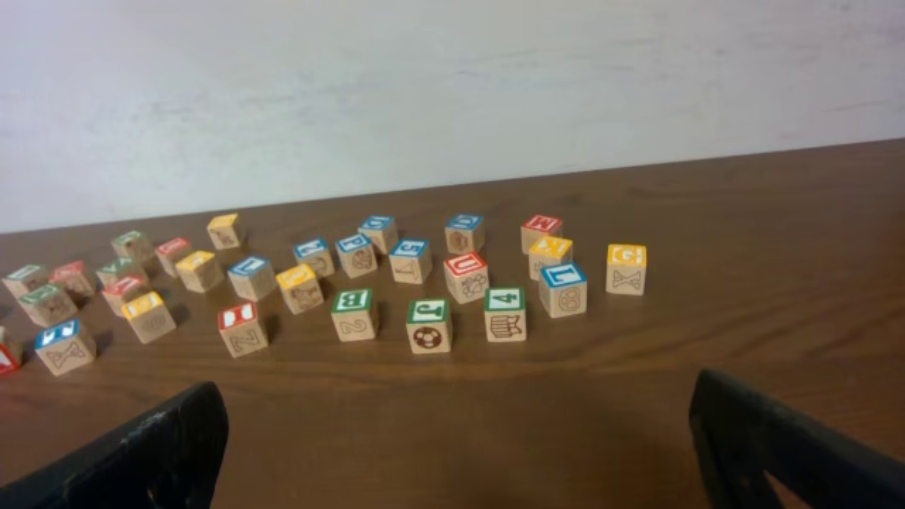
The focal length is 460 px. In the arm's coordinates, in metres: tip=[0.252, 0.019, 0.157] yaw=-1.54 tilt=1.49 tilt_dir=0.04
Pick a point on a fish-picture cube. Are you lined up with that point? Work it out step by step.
Fish-picture cube: pixel (64, 345)
Going straight down, the gripper lands: below the image
Error right in the image ≈ -0.340 m
Error up in the image ≈ 0.224 m
Image right, in the arm's axes = (cos(yaw), sin(yaw)) = (cos(-1.54), sin(-1.54)) = (0.031, -1.000)
Image up, in the arm's axes = (-sin(yaw), cos(yaw)) = (1.000, 0.031)
Move = error right × image right + error up × image up = -0.340 × (0.031, -1.000) + 0.224 × (1.000, 0.031) = (0.213, 0.347) m
Goal = tip + move = (0.252, 0.019) + (0.213, 0.347) = (0.465, 0.366) m
Length of the move = √(0.213² + 0.347²) = 0.407 m
Lined up (within 0.02 m)? 0.407 ≥ 0.02, so no
